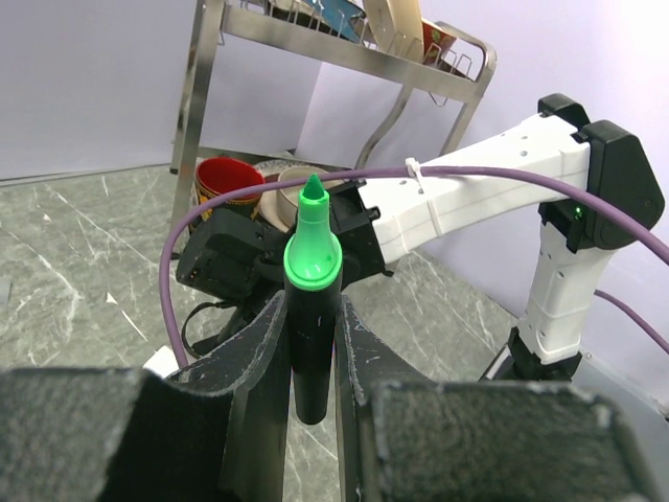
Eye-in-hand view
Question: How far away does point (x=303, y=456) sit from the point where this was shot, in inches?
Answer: 18.1 in

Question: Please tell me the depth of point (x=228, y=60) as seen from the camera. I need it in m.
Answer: 0.833 m

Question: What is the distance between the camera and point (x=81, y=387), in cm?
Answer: 3.5 cm

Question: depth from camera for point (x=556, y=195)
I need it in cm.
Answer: 33.8 cm

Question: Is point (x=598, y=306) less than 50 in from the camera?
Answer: yes

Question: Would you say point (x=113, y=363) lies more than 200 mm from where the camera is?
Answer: yes

